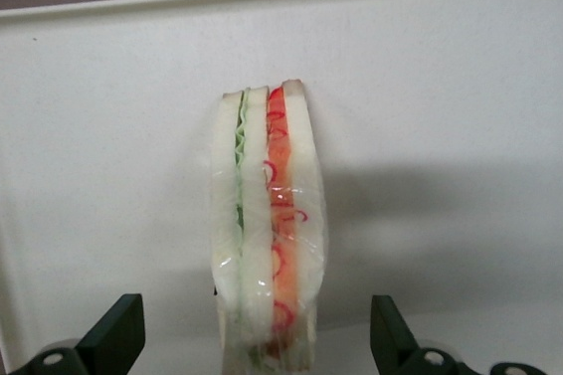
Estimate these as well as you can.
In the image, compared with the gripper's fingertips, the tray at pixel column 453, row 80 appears higher.
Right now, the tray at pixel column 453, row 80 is 16 cm from the gripper tips.
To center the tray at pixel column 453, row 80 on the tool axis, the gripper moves 11 cm to the right and 10 cm up.
